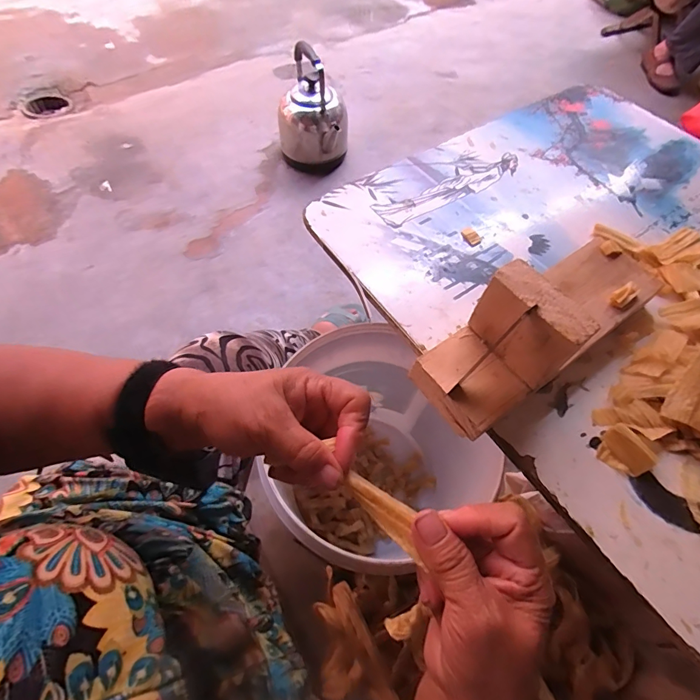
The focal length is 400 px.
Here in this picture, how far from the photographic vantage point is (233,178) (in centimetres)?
128.0

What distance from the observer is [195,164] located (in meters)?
1.30

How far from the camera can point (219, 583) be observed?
34.0 centimetres

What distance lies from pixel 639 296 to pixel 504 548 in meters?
0.31

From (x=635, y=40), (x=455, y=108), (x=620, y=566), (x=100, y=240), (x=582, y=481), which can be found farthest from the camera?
(x=635, y=40)

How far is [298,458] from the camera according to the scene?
0.775 ft

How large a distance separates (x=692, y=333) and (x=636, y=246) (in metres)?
0.13

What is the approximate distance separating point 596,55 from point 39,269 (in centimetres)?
227.1

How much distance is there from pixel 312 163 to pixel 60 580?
1.29 m

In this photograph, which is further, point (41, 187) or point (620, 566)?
point (41, 187)

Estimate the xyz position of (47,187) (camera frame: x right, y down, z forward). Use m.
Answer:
(-0.876, -0.471, 1.161)

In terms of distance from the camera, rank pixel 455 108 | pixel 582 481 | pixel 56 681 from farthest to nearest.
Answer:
pixel 455 108 > pixel 582 481 > pixel 56 681

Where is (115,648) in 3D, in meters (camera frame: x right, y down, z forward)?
(-0.123, 0.157, 0.211)

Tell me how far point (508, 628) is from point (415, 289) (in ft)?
1.05

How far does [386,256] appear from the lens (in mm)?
469

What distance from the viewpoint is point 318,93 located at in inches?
46.46

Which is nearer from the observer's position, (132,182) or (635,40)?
(132,182)

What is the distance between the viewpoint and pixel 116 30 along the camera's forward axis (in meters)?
1.68

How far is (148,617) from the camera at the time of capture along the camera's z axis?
9.39 inches

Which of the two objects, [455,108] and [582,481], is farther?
[455,108]

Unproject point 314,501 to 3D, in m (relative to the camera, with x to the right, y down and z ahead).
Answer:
(-0.067, 0.284, 0.755)

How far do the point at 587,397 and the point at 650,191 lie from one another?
13.73 inches

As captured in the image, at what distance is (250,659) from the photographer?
0.982 ft
